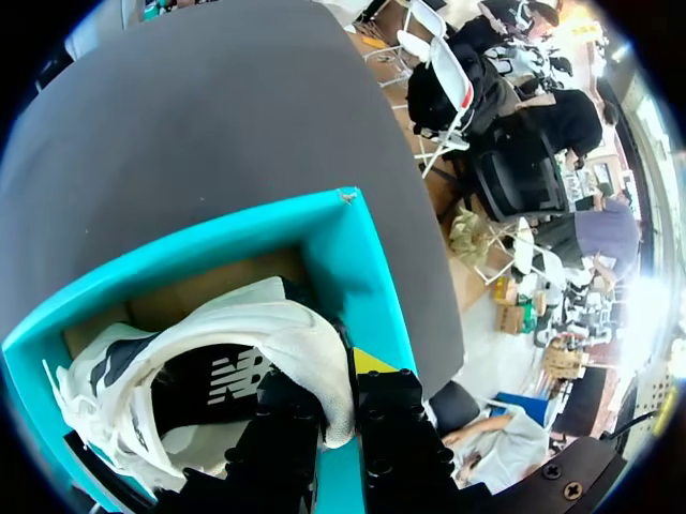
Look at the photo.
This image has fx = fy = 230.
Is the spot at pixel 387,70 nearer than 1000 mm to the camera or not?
No.
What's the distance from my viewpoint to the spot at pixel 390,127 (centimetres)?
32.7 cm.
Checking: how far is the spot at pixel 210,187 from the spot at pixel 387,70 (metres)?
2.010 m.
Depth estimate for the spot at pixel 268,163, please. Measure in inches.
9.5 in.
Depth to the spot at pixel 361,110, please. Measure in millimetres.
304 mm.
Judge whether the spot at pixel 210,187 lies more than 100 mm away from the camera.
Yes.
